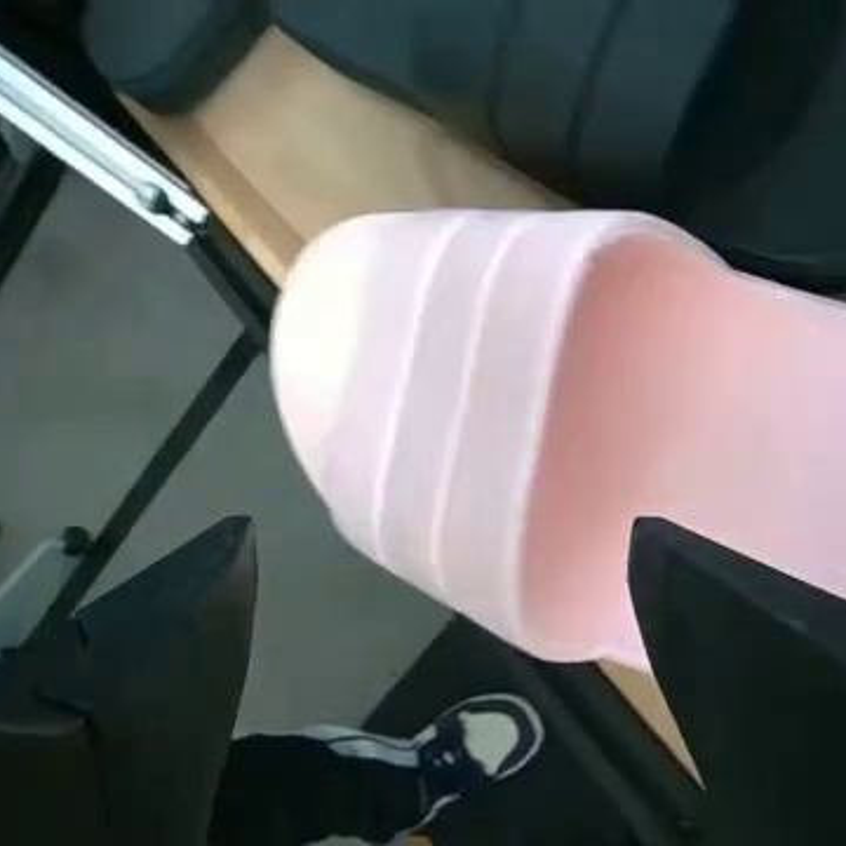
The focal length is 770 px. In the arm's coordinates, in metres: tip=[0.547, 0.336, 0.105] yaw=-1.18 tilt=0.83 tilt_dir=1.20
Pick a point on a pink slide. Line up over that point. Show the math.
Pink slide: pixel (548, 379)
Spot straight below the gripper: (656, 551)
Error right in the image ≈ -0.005 m
Error up in the image ≈ 0.031 m
Image right, in the arm's axes = (cos(yaw), sin(yaw)) = (cos(-1.18), sin(-1.18)) = (0.381, -0.925)
Image up, in the arm's axes = (-sin(yaw), cos(yaw)) = (0.925, 0.381)
Move = error right × image right + error up × image up = -0.005 × (0.381, -0.925) + 0.031 × (0.925, 0.381) = (0.027, 0.016) m
Goal = tip + move = (0.547, 0.336) + (0.027, 0.016) = (0.574, 0.352) m
Length of the move = √(0.027² + 0.016²) = 0.031 m
Already lined up (within 0.02 m)? 0.031 ≥ 0.02, so no
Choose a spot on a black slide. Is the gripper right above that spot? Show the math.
Black slide: pixel (804, 125)
Spot straight below the gripper: (656, 551)
Error right in the image ≈ 0.036 m
Error up in the image ≈ 0.092 m
Image right, in the arm's axes = (cos(yaw), sin(yaw)) = (cos(-1.18), sin(-1.18)) = (0.381, -0.925)
Image up, in the arm's axes = (-sin(yaw), cos(yaw)) = (0.925, 0.381)
Move = error right × image right + error up × image up = 0.036 × (0.381, -0.925) + 0.092 × (0.925, 0.381) = (0.099, 0.002) m
Goal = tip + move = (0.547, 0.336) + (0.099, 0.002) = (0.646, 0.338) m
Length of the move = √(0.099² + 0.002²) = 0.099 m
Lined up (within 0.02 m)? 0.099 ≥ 0.02, so no
